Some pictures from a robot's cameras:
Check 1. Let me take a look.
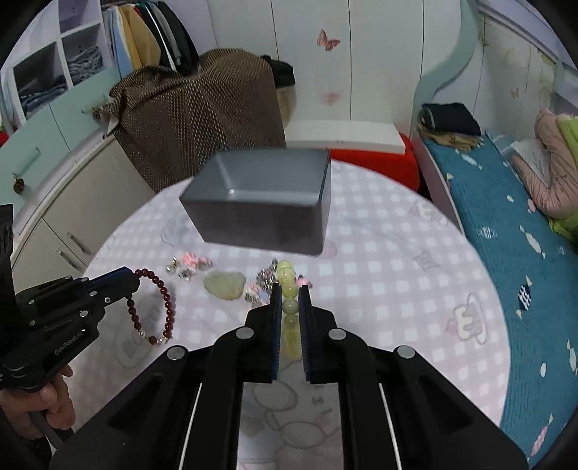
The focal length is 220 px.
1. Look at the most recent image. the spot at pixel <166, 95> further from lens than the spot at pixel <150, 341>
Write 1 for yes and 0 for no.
1
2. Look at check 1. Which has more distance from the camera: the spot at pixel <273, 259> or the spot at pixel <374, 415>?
the spot at pixel <273, 259>
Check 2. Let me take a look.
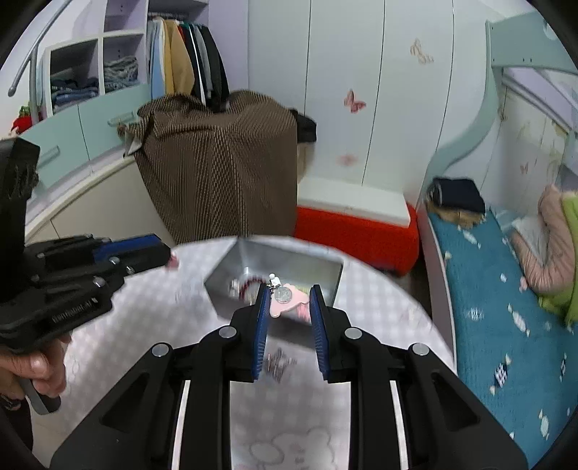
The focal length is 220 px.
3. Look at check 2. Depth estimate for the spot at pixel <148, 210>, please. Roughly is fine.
82 cm
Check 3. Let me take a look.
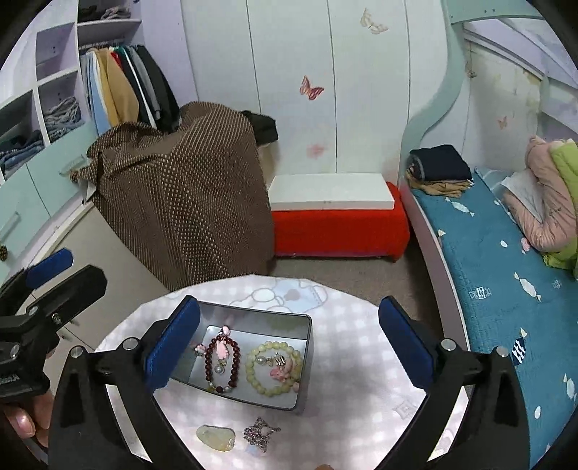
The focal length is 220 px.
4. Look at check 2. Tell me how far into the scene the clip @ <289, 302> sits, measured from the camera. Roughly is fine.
13 cm
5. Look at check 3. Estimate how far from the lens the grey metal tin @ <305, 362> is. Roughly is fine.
16 cm
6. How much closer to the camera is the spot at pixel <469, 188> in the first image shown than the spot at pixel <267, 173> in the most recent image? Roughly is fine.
54 cm
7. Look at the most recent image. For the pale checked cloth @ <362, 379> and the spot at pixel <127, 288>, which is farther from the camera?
the spot at pixel <127, 288>
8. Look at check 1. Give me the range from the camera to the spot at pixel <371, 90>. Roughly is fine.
98 cm
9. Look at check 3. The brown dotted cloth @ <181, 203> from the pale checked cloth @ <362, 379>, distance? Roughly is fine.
56 cm
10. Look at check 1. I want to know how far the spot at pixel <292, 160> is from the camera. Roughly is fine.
24 cm
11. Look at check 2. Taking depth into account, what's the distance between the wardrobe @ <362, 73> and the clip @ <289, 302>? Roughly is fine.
123 cm
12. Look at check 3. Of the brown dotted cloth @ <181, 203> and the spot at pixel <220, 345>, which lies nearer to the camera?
the spot at pixel <220, 345>
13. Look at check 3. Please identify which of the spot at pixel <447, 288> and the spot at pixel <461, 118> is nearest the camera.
the spot at pixel <447, 288>
